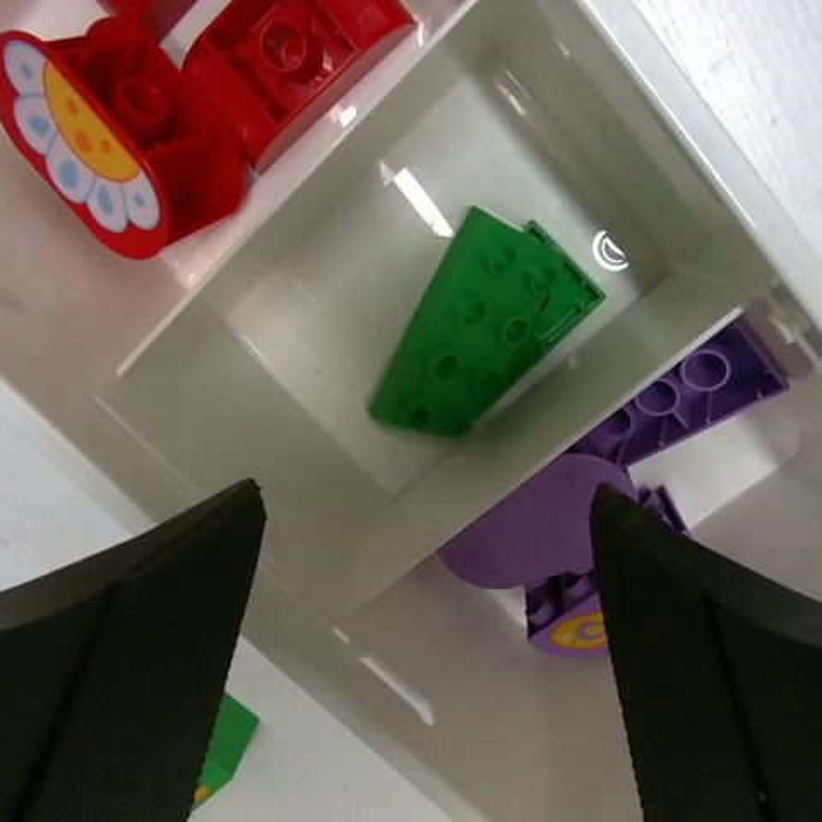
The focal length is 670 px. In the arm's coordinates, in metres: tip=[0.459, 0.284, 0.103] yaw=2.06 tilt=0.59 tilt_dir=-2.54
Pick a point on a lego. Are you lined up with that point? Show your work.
Lego: pixel (507, 295)
Where the gripper would land: (447, 415)
Gap right in the image ~ 0.017 m
Gap up in the image ~ 0.038 m
Image right, in the arm's axes = (cos(yaw), sin(yaw)) = (cos(2.06), sin(2.06)) = (-0.470, 0.883)
Image up, in the arm's axes = (-sin(yaw), cos(yaw)) = (-0.883, -0.470)
Move = gap right * image right + gap up * image up = 0.017 * (-0.470, 0.883) + 0.038 * (-0.883, -0.470) = (-0.042, -0.003) m
Target = tip + move = (0.459, 0.284) + (-0.042, -0.003) = (0.417, 0.281) m
Length of the move = sqrt((-0.042)**2 + (-0.003)**2) = 0.042 m
Lined up (within 0.02 m)? 0.042 >= 0.02, so no
